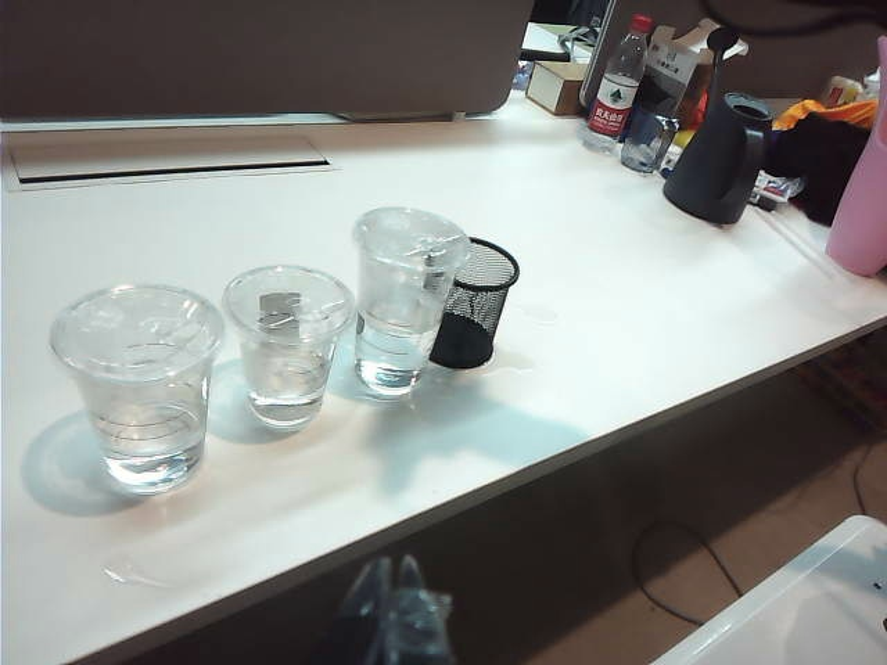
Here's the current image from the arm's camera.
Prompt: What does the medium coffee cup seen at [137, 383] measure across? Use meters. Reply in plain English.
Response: The real width of the medium coffee cup seen at [137, 383] is roughly 0.087 m.

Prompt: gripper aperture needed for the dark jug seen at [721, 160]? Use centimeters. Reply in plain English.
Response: Width-wise, the dark jug seen at [721, 160] comes in at 11.7 cm.

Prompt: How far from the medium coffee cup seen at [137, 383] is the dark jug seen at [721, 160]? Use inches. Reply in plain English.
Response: The dark jug seen at [721, 160] and the medium coffee cup seen at [137, 383] sit about 36.4 in from each other.

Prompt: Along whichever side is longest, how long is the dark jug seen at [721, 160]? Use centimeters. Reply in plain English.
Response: The longest measurement of the dark jug seen at [721, 160] is around 20.4 cm.

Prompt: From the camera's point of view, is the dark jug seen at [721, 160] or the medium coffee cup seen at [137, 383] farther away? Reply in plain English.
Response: Out of the medium coffee cup seen at [137, 383] and the dark jug seen at [721, 160], the one further from the camera is the dark jug.

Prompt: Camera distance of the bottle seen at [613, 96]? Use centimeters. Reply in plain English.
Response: The z-distance from the camera to the bottle seen at [613, 96] is 116.1 cm.

